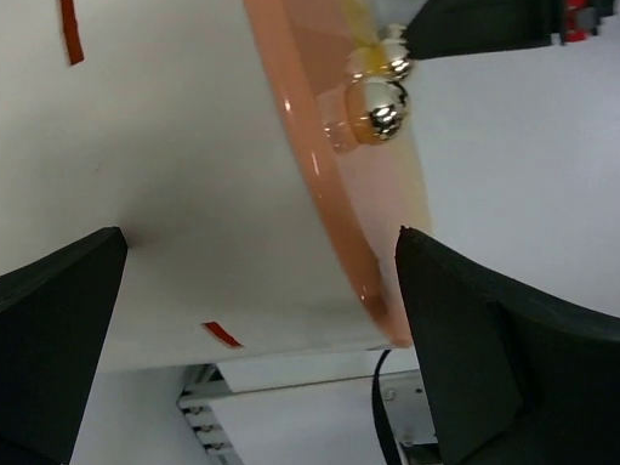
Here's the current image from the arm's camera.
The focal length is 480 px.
**Question:** Fingertips: closer than 0.03 m to the large cream-coloured drum near column 134, row 69? Write 1 for yes and 0 for no.
**Answer:** 0

